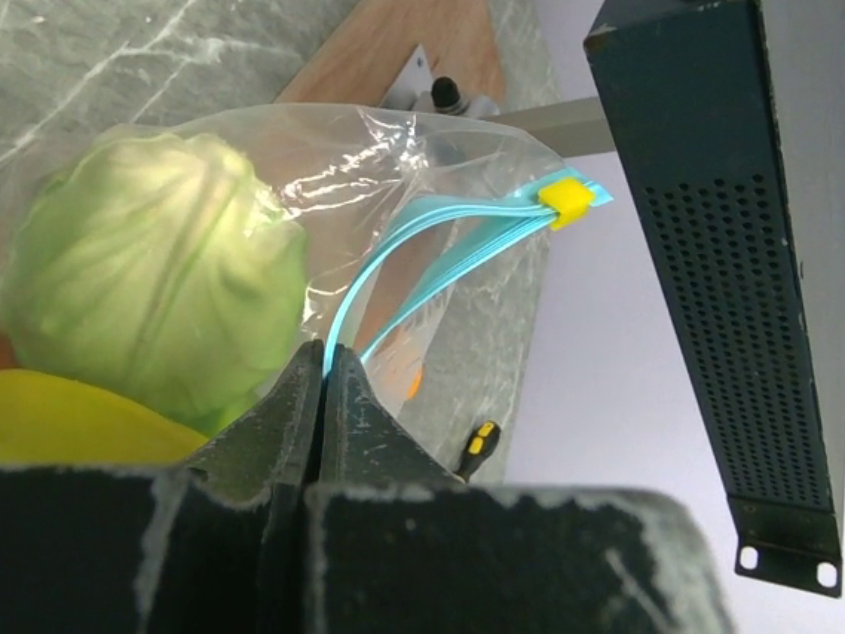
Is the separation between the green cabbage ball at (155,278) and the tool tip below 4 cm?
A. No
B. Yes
A
